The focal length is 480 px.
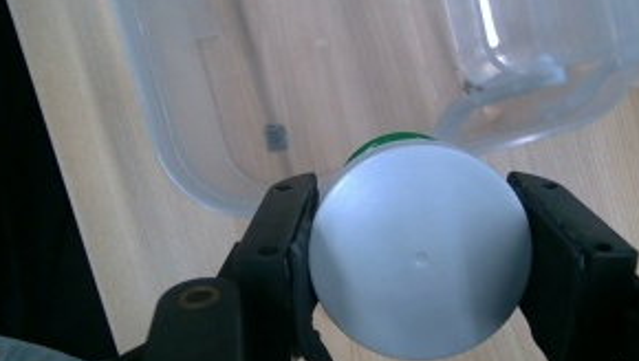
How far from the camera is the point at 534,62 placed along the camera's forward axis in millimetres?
276

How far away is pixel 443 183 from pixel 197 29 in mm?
227

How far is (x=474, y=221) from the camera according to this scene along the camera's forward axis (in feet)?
0.269

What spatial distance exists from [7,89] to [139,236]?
4.58 inches

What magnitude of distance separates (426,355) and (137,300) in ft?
0.756

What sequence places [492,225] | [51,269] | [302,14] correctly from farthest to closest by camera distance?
[51,269] → [302,14] → [492,225]

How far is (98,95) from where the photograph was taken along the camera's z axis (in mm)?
275

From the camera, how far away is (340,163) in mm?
277

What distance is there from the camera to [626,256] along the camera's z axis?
6.5 cm

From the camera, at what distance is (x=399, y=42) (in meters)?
0.274

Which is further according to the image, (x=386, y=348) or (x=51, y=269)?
(x=51, y=269)

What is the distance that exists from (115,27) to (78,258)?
0.164 meters

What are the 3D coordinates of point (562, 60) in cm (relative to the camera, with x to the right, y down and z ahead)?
(14.8, -7.3, 27.6)

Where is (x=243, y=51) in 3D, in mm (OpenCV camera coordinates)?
(-42, -72, 274)

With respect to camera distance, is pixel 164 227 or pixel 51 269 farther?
pixel 51 269

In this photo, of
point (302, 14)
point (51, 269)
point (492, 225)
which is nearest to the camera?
point (492, 225)

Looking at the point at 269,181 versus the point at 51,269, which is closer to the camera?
the point at 269,181

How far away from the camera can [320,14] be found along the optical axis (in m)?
0.273

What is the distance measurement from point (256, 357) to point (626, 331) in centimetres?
5.6

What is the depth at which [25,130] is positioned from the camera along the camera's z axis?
29.9cm

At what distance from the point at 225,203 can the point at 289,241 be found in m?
0.105

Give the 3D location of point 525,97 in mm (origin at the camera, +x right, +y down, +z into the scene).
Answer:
(124, -50, 277)

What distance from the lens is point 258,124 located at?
275 mm
